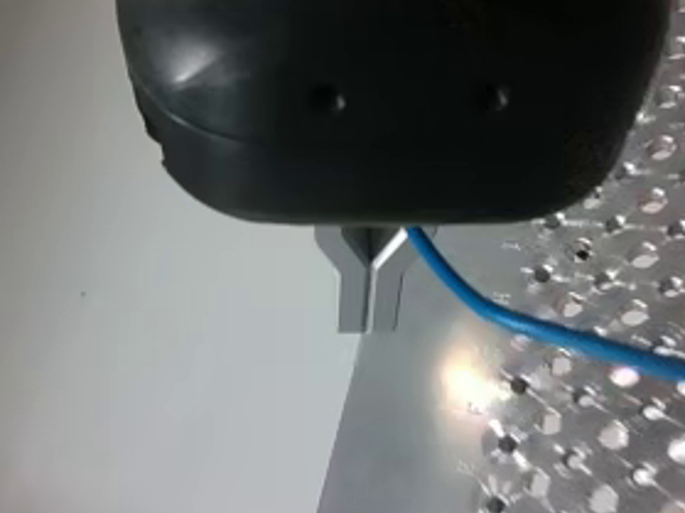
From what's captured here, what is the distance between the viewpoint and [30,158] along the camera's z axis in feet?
4.878

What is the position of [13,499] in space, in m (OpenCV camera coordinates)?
(-0.538, 0.398, 1.186)

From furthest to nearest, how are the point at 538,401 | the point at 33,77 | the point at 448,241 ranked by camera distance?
the point at 33,77 > the point at 448,241 > the point at 538,401

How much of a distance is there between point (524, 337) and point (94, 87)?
4.576 feet

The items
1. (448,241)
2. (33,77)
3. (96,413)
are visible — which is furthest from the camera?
(33,77)

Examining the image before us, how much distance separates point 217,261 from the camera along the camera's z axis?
47.20 inches

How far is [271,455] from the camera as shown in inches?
40.89

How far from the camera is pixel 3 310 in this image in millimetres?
1361

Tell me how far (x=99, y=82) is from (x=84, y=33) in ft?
0.499

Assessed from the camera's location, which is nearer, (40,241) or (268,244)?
(268,244)

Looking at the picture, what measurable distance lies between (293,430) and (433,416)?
80.5 centimetres

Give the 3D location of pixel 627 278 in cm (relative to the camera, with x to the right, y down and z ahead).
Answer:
(9.5, 0.8, 25.5)

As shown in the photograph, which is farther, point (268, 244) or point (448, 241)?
point (268, 244)

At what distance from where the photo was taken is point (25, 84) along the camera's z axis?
62.31 inches

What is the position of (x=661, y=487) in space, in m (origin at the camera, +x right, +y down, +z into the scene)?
(0.096, 0.069, 0.226)

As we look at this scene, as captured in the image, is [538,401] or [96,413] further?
[96,413]

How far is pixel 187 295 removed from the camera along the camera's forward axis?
1.198 meters

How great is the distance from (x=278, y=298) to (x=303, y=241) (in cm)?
9.5

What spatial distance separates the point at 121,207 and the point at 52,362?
0.298 metres

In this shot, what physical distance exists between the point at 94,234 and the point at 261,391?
1.578 ft

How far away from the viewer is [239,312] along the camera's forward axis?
1.146 metres

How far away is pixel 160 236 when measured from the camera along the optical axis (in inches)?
49.91

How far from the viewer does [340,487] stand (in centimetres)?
26.7
